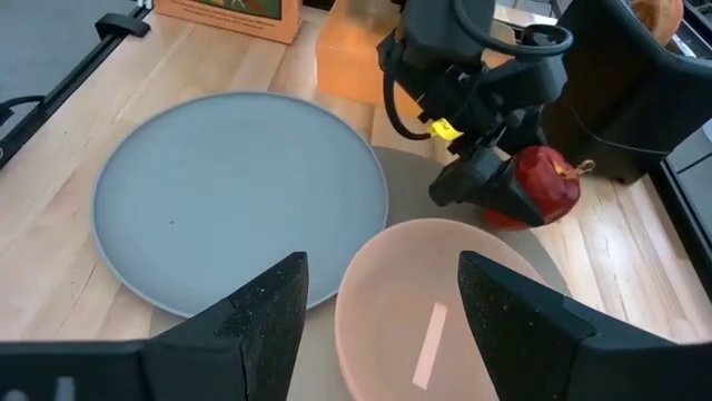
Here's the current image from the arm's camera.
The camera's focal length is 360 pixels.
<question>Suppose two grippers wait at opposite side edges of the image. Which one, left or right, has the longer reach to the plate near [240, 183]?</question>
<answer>Right</answer>
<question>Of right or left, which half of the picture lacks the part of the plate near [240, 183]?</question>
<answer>Right</answer>
